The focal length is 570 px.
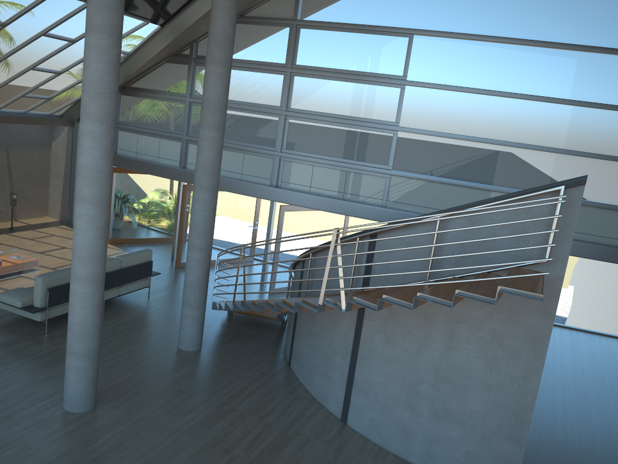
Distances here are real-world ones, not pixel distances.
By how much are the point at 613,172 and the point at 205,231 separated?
296 inches

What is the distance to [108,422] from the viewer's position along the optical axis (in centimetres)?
674

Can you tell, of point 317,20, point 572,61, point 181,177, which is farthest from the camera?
point 181,177

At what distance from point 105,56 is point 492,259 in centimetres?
465

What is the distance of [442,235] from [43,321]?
20.7 ft

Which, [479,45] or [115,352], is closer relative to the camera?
[115,352]

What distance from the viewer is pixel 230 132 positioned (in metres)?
12.7

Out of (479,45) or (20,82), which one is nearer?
(479,45)

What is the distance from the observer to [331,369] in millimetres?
7657

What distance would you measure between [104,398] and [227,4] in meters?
5.56

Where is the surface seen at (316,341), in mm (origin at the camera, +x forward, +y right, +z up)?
(7994, 108, -1534)

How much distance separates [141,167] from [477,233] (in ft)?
32.1

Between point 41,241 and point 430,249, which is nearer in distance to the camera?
point 430,249

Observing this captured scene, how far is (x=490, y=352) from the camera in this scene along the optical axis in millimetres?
6123

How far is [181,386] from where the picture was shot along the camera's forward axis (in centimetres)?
780

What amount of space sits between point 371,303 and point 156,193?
1063 centimetres

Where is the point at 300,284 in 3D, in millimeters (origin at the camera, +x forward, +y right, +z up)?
(8666, -127, -795)

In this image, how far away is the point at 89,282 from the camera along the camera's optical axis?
654cm

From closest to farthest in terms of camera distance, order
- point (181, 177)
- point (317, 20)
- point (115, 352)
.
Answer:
point (115, 352) → point (317, 20) → point (181, 177)

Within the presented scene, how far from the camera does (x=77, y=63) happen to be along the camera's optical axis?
1187 cm

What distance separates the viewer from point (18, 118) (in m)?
13.7

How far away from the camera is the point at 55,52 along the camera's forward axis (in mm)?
11060

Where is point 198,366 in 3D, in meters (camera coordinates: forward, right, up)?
(8.46, -1.65, -2.00)
